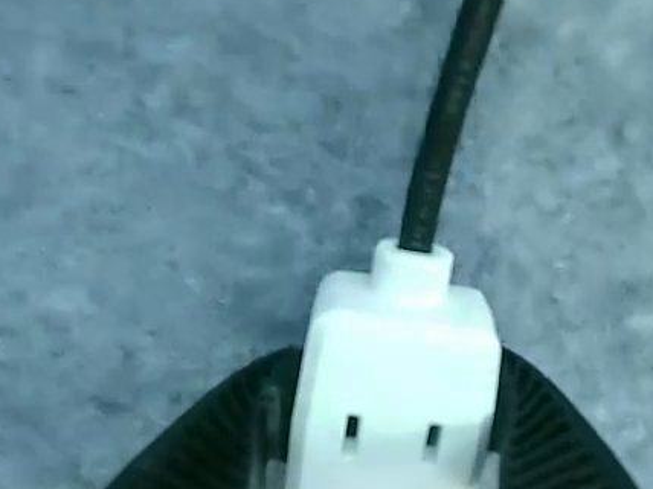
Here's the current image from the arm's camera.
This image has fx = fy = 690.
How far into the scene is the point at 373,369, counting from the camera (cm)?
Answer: Somewhere near 10.2 centimeters.
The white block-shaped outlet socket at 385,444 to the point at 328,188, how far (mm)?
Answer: Just about 42 millimeters.
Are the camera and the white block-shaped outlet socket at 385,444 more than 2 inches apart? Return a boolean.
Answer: True
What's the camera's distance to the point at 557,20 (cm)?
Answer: Roughly 10.1 centimeters.
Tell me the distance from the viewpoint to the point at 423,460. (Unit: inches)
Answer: Its depth is about 4.1 inches.
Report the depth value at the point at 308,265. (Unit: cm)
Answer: Roughly 11.9 centimeters.
